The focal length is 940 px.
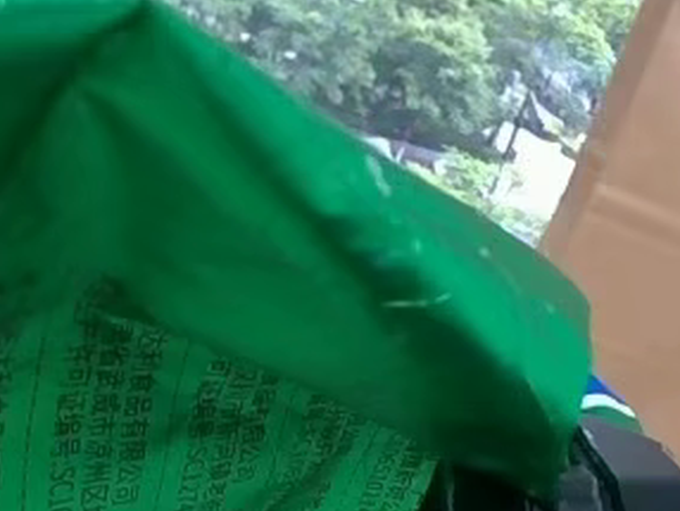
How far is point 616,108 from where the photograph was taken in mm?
333

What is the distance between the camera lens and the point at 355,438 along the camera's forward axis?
97 mm

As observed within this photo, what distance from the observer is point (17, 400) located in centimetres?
8.3

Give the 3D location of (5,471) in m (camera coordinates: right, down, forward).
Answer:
(-0.030, 0.020, 0.087)

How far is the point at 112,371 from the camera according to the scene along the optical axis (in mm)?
85

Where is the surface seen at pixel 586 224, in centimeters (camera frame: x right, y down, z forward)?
(9.0, -1.1, 33.9)

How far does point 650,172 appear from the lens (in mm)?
330

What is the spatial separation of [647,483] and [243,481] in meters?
0.05

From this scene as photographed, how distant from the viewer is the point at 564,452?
6.8 centimetres

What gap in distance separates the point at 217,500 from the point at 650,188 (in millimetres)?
268

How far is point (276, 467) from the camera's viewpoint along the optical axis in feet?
0.32

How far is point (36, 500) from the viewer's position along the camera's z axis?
0.09 meters

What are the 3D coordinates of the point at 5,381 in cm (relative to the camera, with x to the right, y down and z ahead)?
(-2.8, 1.1, 8.1)

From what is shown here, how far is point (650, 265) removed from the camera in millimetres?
336
